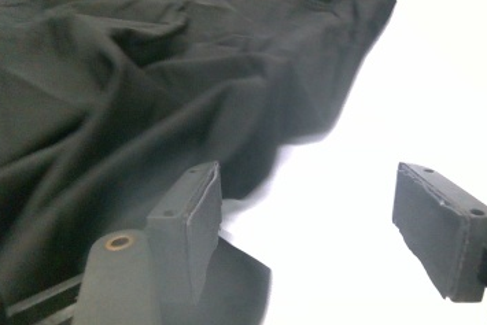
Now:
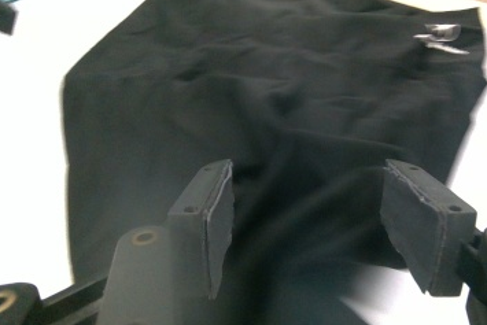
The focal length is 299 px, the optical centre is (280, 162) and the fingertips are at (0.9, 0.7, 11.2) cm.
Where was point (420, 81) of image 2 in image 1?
[322, 12]
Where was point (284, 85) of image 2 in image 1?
[153, 27]
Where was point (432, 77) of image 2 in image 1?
[336, 7]
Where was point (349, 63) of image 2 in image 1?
[245, 3]
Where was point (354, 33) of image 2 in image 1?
out of view
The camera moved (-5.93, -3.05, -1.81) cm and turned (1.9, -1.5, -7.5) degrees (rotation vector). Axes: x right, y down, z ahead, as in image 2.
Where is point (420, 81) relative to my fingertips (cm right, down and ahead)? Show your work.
Match in image 1: (322, 12)
Lens distortion: small
With the camera's turn undone = (322, 12) rotated by (-1.9, 1.5, 7.5) degrees = (348, 31)
Disparity in x = 348 - 420 = -72 px
Pixels from centre = 348 - 280 = 68 px
Depth = (focal length × move right - pixels from centre × move ahead) / disparity = (299 × (-5.93) - 68 × (-1.81)) / (-72) = (-1773.07 - (-123.08)) / (-72) = -1649.99 / (-72) = 22.9 cm
Right of the camera = (x - centre x) × depth / focal length = (420 - 280) × 22.9 / 299 = 10.7 cm
Down from the camera = (y - centre y) × depth / focal length = (81 - 162) × 22.9 / 299 = -6.2 cm
From the fingertips = (right, down, depth) - fingertips = (10.7, -6.2, 22.9) - (0.9, 0.7, 11.2) = (9.8, -6.9, 11.7) cm
Between the fingers? no
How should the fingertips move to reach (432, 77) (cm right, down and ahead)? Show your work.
Match in image 1: (336, 7)
Lens distortion: small
With the camera's turn undone = (336, 7) rotated by (-1.9, 1.5, 7.5) degrees = (362, 27)
Disparity in x = 362 - 432 = -70 px
Pixels from centre = 362 - 280 = 82 px
Depth = (focal length × move right - pixels from centre × move ahead) / disparity = (299 × (-5.93) - 82 × (-1.81)) / (-70) = (-1773.07 - (-148.42)) / (-70) = -1624.65 / (-70) = 23.2 cm
Right of the camera = (x - centre x) × depth / focal length = (432 - 280) × 23.2 / 299 = 11.8 cm
Down from the camera = (y - centre y) × depth / focal length = (77 - 162) × 23.2 / 299 = -6.6 cm
From the fingertips = (right, down, depth) - fingertips = (11.8, -6.6, 23.2) - (0.9, 0.7, 11.2) = (10.9, -7.3, 12.0) cm
Between the fingers? no
